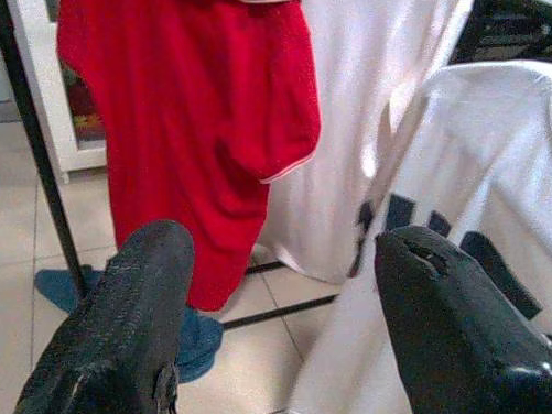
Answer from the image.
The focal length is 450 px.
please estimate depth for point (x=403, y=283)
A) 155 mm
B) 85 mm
B
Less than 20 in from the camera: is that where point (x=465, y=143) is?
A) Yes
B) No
A
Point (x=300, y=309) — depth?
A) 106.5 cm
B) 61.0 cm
A
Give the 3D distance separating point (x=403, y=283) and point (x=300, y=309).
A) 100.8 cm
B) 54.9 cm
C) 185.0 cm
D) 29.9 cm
A
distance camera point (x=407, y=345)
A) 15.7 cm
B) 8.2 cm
B
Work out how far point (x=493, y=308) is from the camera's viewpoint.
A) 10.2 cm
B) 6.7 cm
B
